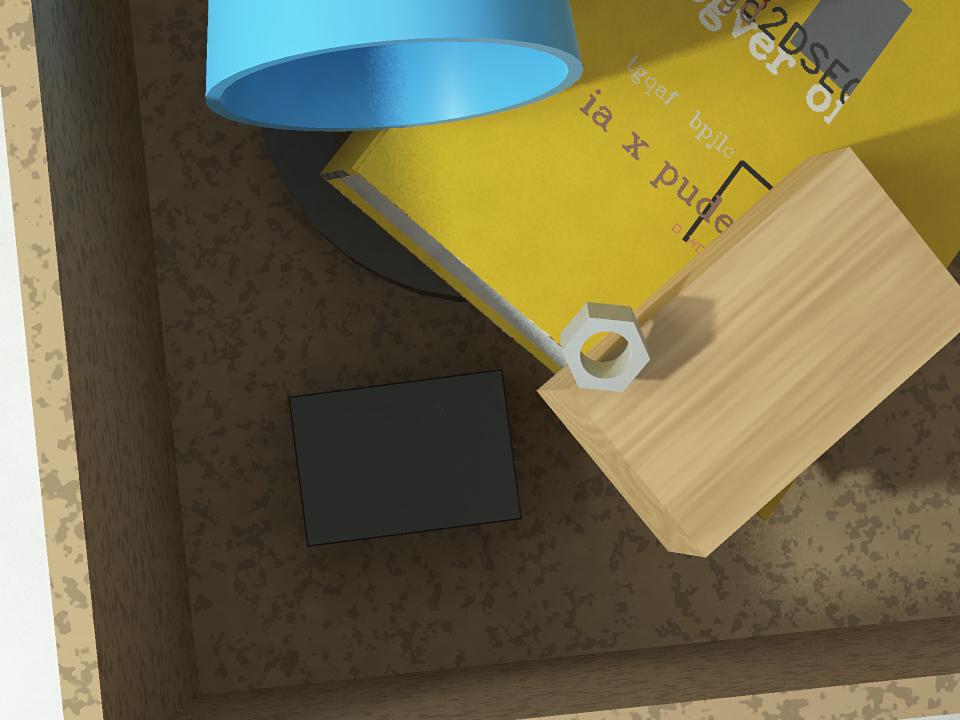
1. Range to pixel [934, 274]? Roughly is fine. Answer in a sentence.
The estimated depth of pixel [934, 274] from the camera is 65cm.
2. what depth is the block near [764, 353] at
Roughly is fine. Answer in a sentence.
The block near [764, 353] sits 65cm from the camera.
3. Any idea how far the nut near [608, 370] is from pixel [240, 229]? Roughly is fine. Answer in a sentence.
Pixel [240, 229] lies at a distance from the nut near [608, 370] of about 14cm.
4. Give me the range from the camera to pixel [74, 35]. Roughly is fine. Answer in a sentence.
The range from the camera to pixel [74, 35] is 63cm.
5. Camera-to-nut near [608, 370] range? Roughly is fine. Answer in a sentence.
Judging by eye, the nut near [608, 370] is 63cm from the camera.
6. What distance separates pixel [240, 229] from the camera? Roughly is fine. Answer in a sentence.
Pixel [240, 229] appears at a camera distance of 74cm.
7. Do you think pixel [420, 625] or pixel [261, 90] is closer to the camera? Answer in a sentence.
In the depth comparison of pixel [420, 625] and pixel [261, 90], the closer one is pixel [261, 90].
